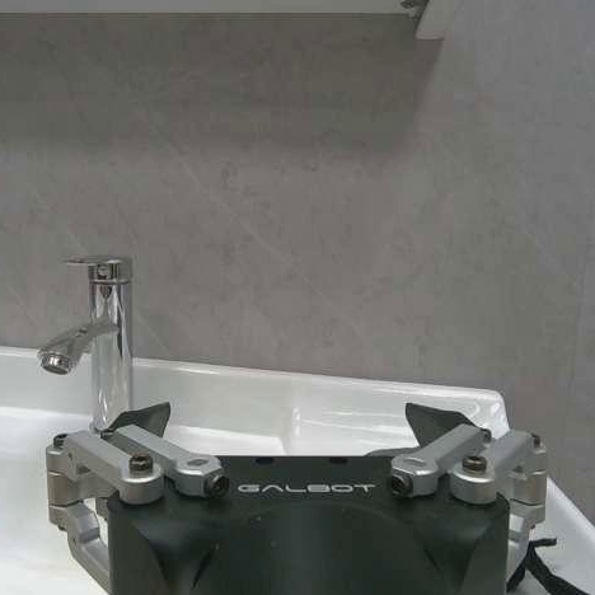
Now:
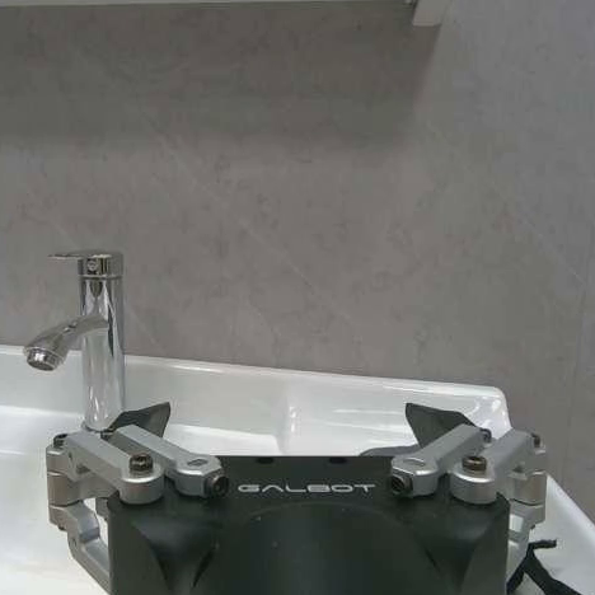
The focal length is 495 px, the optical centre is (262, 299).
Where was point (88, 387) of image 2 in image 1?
[97, 389]
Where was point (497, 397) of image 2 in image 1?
[496, 400]
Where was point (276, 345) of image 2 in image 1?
[280, 348]
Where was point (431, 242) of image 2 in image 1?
[433, 249]
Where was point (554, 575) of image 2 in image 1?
[555, 572]
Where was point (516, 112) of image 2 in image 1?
[516, 123]
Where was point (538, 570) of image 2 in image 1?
[539, 567]
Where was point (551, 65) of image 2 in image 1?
[549, 78]
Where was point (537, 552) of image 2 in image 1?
[537, 550]
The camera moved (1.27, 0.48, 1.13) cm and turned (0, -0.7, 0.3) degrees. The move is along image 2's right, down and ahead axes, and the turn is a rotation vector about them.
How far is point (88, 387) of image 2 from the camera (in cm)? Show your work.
Match in image 1: (97, 389)
Lens distortion: small
Corrected for the turn = (97, 389) rotated by (0, 0.7, -0.3) degrees = (104, 389)
Disparity in x = 104 - 88 = 16 px
Pixels from centre = 104 - 262 = -158 px
Depth = (focal length * move right - pixels from centre * move ahead) / disparity = (495 * 1.27 - (-158) * 1.13) / 16 = (628.65 - (-178.54)) / 16 = 807.19 / 16 = 50.4 cm
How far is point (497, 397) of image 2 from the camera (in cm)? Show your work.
Match in image 1: (496, 400)
Lens distortion: small
Corrected for the turn = (496, 400) rotated by (0, 0.7, -0.3) degrees = (504, 399)
Disparity in x = 504 - 497 = 7 px, too small to triangulate
Depth by eye: about 48.7 cm
